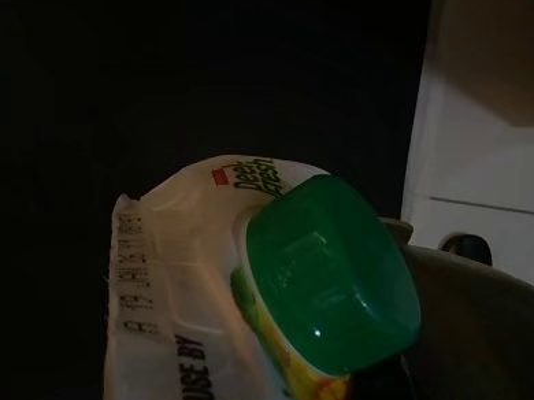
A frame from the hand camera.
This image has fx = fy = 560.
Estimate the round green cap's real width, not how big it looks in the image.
About 0.02m.
